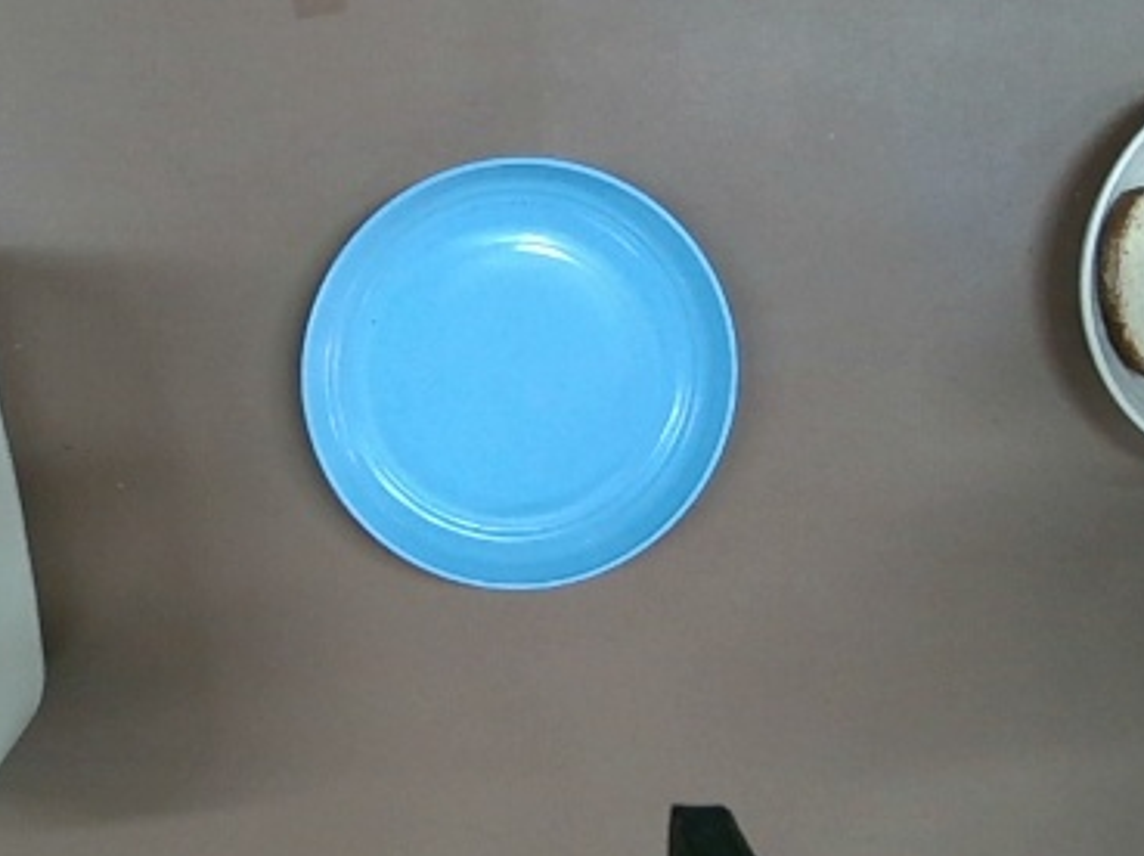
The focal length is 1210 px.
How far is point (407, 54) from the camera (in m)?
0.55
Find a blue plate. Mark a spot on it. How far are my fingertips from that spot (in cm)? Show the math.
Where the fingertips would meet: at (322, 836), depth ≈ 16.4 cm
Blue plate: at (519, 370), depth ≈ 56.2 cm
Forward = object depth − fingertip depth = 56.2 − 16.4 = 39.8 cm
Right of the fingertips ≈ 6.7 cm
Down from the fingertips ≈ -6.8 cm
Straight-line distance = √(forward² + right² + down²) = √(39.8² + 6.7² + (-6.8)²) = 40.9 cm
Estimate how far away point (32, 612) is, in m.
0.55
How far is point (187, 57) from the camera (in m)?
0.55
